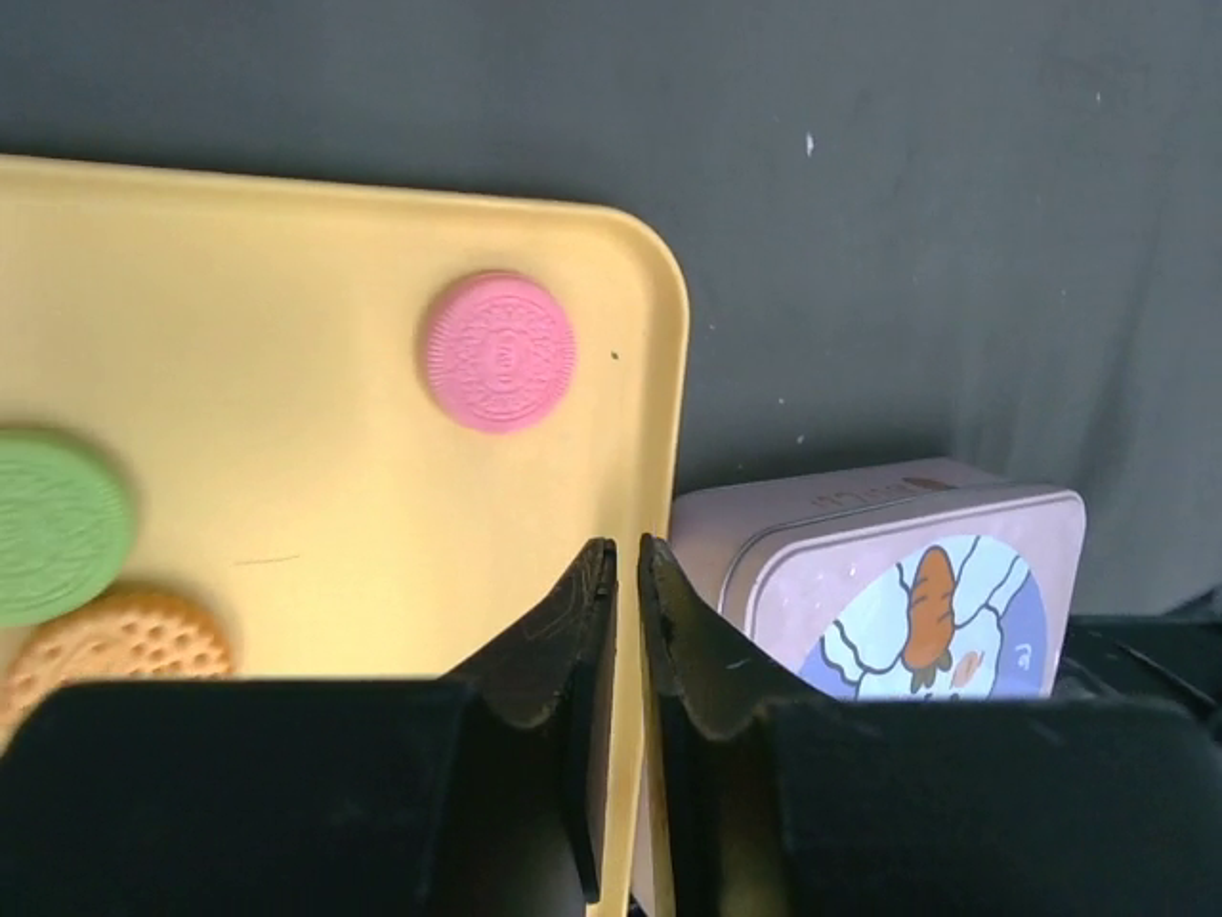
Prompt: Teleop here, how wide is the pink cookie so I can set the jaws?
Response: I'd estimate 4.3 cm.

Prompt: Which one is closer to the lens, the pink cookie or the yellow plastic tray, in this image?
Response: The yellow plastic tray is the nearer one.

